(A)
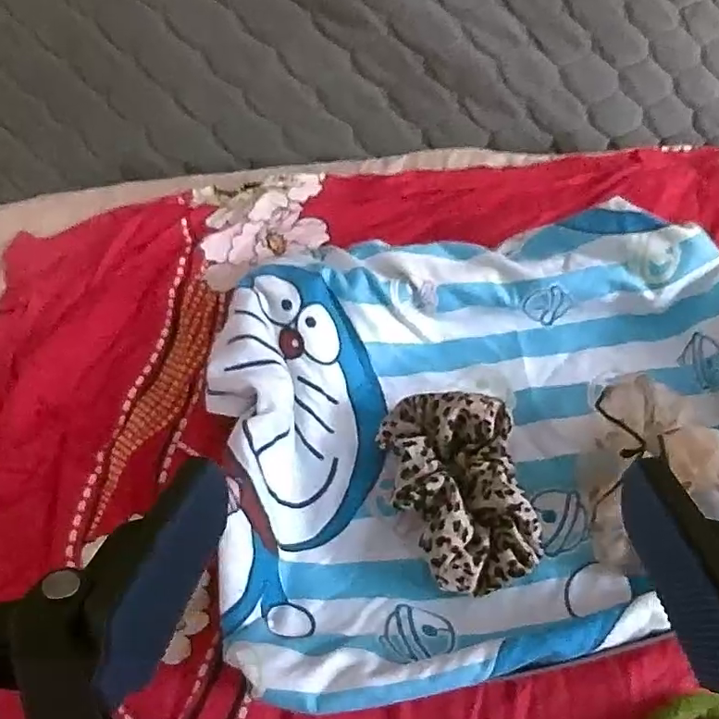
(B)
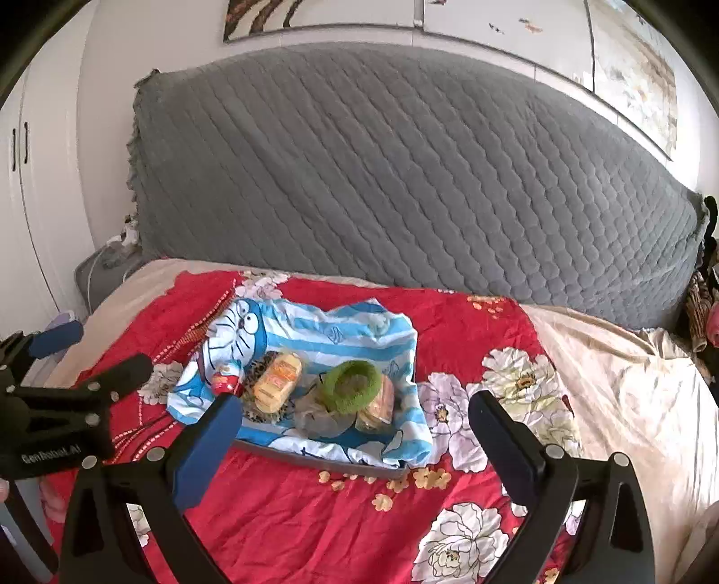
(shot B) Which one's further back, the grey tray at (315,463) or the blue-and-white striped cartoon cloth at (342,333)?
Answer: The blue-and-white striped cartoon cloth is deeper.
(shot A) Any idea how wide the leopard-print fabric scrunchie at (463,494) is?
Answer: Probably around 5.9 centimeters.
